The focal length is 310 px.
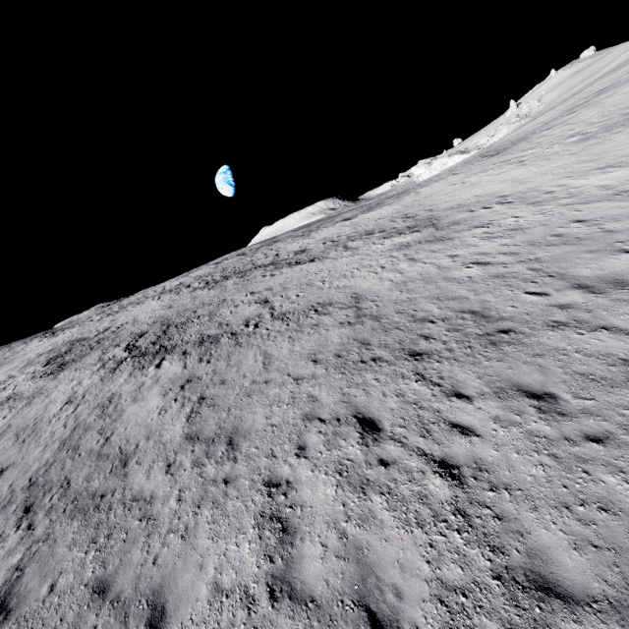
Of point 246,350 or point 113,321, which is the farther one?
point 113,321

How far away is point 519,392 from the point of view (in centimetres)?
775

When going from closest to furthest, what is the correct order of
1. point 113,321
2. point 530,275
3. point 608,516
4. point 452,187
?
1. point 608,516
2. point 530,275
3. point 452,187
4. point 113,321

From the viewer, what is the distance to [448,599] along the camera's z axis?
15.9ft

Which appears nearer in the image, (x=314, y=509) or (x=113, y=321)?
(x=314, y=509)

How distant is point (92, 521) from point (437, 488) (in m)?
8.95

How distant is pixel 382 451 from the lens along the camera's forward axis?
754 centimetres

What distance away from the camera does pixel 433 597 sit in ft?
16.2

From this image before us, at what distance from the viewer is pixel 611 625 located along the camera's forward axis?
4121mm

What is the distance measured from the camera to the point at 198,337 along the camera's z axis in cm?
1931

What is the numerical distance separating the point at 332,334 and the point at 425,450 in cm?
697

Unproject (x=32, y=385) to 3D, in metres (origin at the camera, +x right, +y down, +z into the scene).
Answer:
(-20.07, 5.08, 22.42)

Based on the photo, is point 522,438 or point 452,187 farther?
point 452,187

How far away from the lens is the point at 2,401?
2138cm

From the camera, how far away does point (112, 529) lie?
802 centimetres

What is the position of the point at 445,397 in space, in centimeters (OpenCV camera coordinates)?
(350, 221, 838)

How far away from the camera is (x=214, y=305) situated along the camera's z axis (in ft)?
84.1

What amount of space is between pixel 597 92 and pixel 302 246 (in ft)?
125

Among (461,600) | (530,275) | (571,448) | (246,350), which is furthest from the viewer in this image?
(246,350)

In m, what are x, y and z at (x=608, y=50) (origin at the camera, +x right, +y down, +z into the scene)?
(74.00, -66.34, 79.06)

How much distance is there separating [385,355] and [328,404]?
2.75 meters

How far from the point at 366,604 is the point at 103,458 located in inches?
395

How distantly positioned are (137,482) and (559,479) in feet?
34.6
